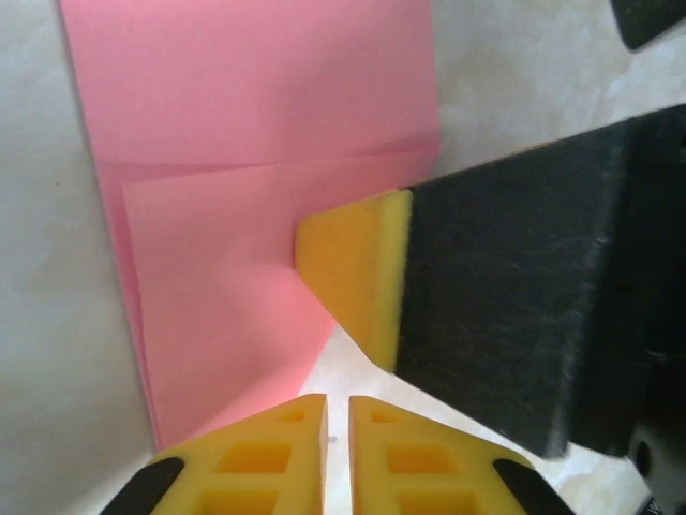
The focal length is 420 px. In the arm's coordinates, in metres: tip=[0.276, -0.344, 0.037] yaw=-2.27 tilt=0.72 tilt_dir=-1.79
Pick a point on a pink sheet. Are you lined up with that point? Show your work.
Pink sheet: at (194, 86)
Going straight down, the gripper lands at: (286, 380)
Error right in the picture: about -0.022 m
Error up in the picture: about 0.071 m
Picture right, in the arm's axes = (cos(yaw), sin(yaw)) = (cos(-2.27), sin(-2.27)) = (-0.644, -0.765)
Picture up, in the arm's axes = (-sin(yaw), cos(yaw)) = (0.765, -0.644)
Move = error right * picture right + error up * picture up = -0.022 * (-0.644, -0.765) + 0.071 * (0.765, -0.644) = (0.068, -0.029) m
New position = tip + move = (0.276, -0.344) + (0.068, -0.029) = (0.344, -0.373) m
Distance to move = sqrt(0.068^2 + (-0.029)^2) = 0.074 m
Lined up (within 0.02 m)? 0.074 >= 0.02, so no
